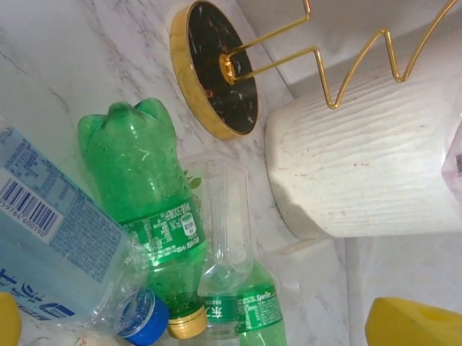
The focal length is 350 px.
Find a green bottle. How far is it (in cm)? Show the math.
Pixel: (142, 194)
Edges: (113, 104), (203, 330)
Size in the image = √((203 - 113)² + (330 - 104)²) = 243 px
Actual size ≈ 15.9 cm
Depth = focal length × actual size / size in the image = 350 × 15.9 / 243 = 22.9 cm
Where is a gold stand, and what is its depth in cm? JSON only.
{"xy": [204, 74], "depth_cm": 34.9}
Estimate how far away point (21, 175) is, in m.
0.139
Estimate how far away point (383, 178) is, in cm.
39.7
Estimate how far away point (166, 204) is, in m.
0.210
